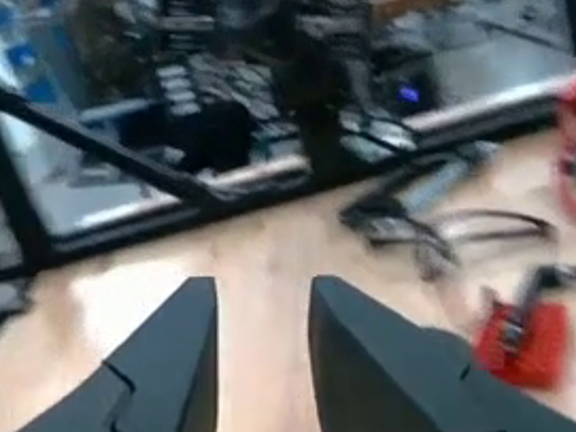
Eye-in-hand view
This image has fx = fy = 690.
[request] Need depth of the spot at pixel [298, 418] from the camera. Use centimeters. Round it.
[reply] around 42 cm
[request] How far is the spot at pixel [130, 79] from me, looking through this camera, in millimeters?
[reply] around 2456 mm
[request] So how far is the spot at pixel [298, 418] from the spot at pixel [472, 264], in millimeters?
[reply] around 191 mm
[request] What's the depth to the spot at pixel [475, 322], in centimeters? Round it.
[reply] around 46 cm
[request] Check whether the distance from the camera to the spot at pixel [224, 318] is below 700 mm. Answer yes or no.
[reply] yes
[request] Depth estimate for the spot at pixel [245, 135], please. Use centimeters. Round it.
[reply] around 245 cm
